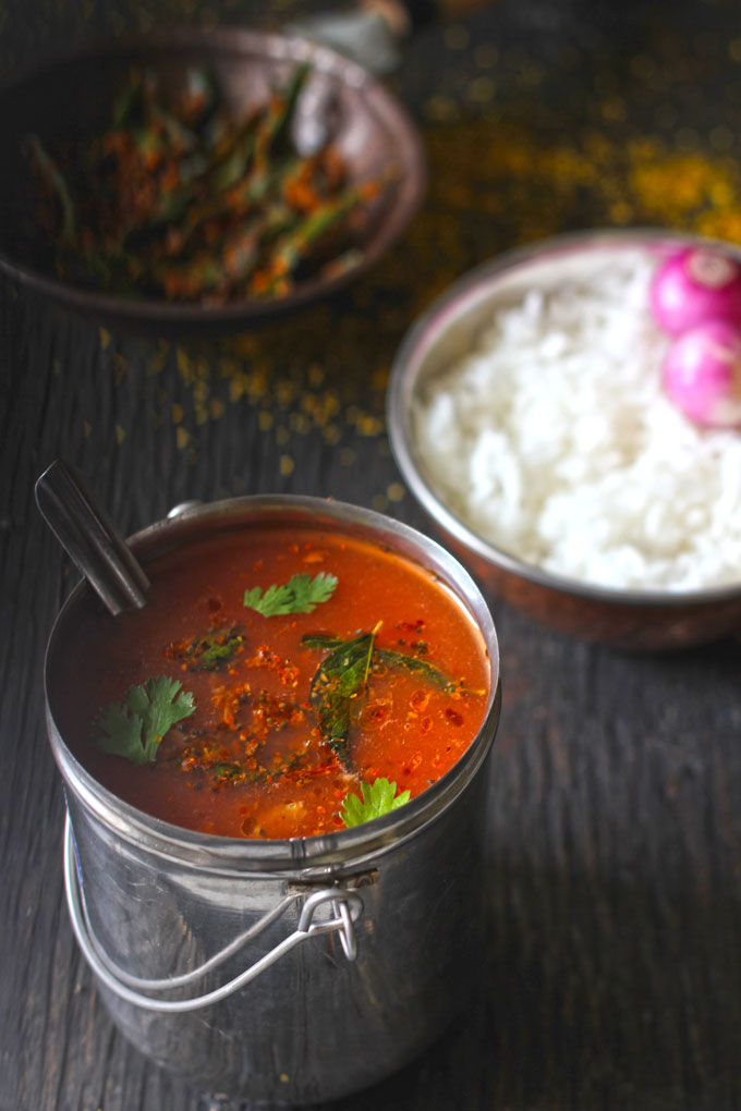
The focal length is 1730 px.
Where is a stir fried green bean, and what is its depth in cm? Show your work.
Pixel: (196, 199)
Opposite edges: (44, 192), (366, 203)
Apparent size = √((366 − 44)² + (203 − 192)²) = 322 px
Physical size ≈ 13.0 cm
Depth = focal length × physical size ÷ apparent size = 1730 × 13.0 ÷ 322 = 69.8 cm
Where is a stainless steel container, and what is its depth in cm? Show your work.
Pixel: (290, 905)
Opposite edges: (264, 1101), (317, 501)
Apparent size = √((317 − 264)² + (1101 − 501)²) = 602 px
Physical size ≈ 15.2 cm
Depth = focal length × physical size ÷ apparent size = 1730 × 15.2 ÷ 602 = 43.7 cm
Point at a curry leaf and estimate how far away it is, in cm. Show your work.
Pixel: (341, 688)
Opposite edges: (328, 742), (355, 636)
Apparent size = √((355 − 328)² + (742 − 636)²) = 109 px
Physical size ≈ 2.7 cm
Depth = focal length × physical size ÷ apparent size = 1730 × 2.7 ÷ 109 = 42.9 cm
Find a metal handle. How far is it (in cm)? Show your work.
Pixel: (131, 984)
Opposite edges: (80, 945), (353, 937)
Apparent size = √((353 − 80)² + (945 − 937)²) = 273 px
Physical size ≈ 6.8 cm
Depth = focal length × physical size ÷ apparent size = 1730 × 6.8 ÷ 273 = 43.1 cm
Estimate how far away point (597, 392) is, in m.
0.643
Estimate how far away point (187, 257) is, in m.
0.686
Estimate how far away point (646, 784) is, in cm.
58.5
